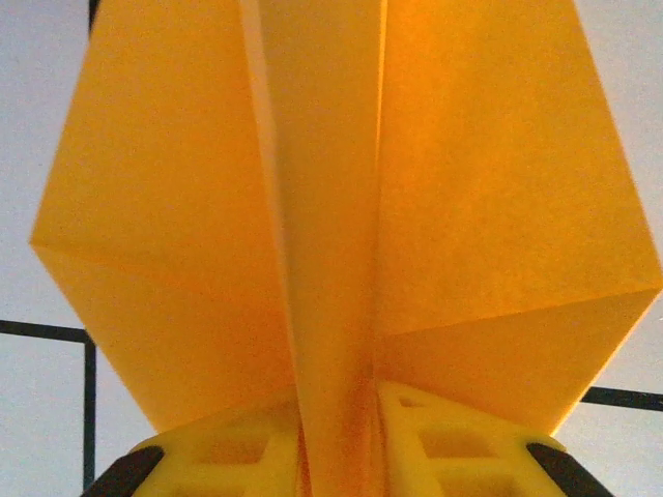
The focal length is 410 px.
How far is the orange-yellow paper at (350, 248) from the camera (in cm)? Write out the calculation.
Physical span ~ 14.9 cm
Edges: (35, 248), (653, 248)
Span in the image = 653 - 35 = 618 px
Distance from the camera = focal length * physical span / span in the image = 410 * 14.9 / 618 = 9.9 cm
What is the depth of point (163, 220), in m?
0.100
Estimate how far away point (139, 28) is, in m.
0.101
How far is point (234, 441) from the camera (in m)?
0.071
